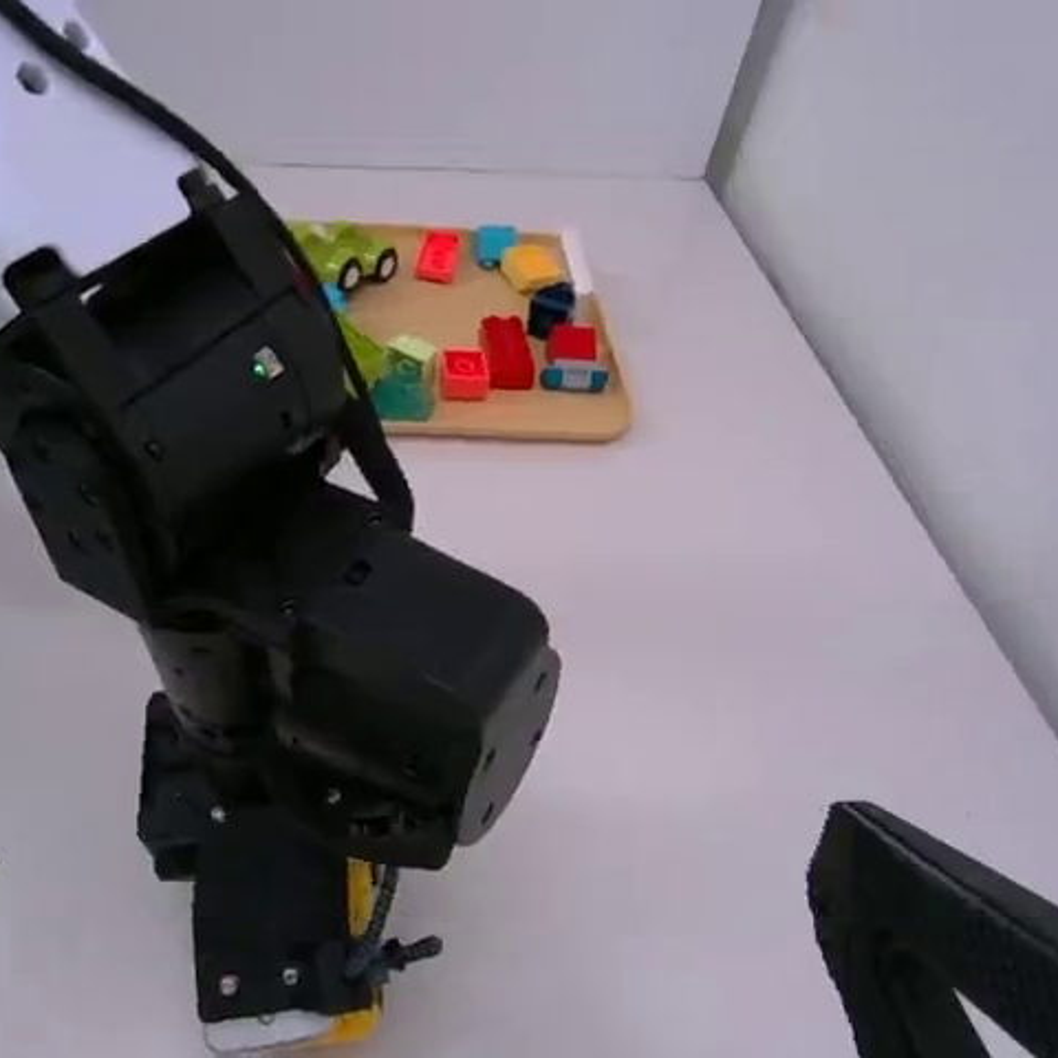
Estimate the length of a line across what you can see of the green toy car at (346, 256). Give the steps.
Physical span ≈ 8.9 cm
Endpoints: (293, 224), (387, 281)
Span in pixels = sqrt((387 - 293)^2 + (281 - 224)^2) = 110 px
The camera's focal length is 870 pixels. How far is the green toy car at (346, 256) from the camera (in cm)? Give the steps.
Depth = focal length * physical span / span in pixels = 870 * 8.9 / 110 = 70.4 cm
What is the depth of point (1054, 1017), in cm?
6.2
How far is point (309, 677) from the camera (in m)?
0.213
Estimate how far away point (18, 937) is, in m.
0.375
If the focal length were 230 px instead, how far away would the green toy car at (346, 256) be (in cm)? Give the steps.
Depth = focal length * physical span / span in pixels = 230 * 8.9 / 110 = 18.6 cm
